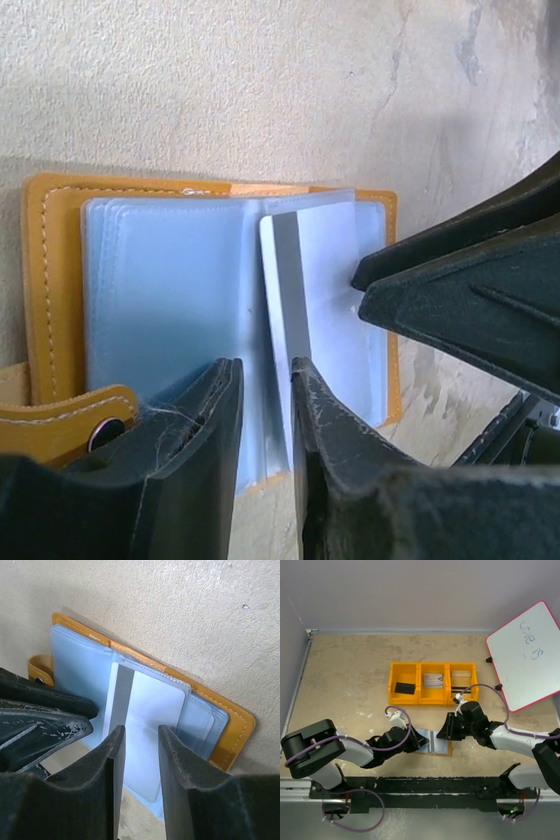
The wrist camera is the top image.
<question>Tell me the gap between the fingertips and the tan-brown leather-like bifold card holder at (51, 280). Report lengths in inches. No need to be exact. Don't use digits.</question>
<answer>three inches</answer>
